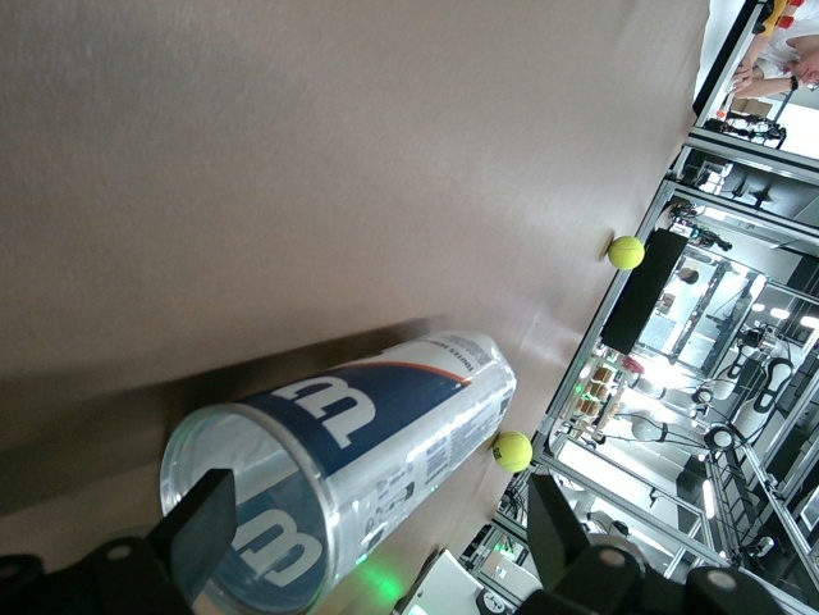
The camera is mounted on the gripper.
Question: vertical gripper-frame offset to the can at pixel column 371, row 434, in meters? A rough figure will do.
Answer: up by 0.02 metres

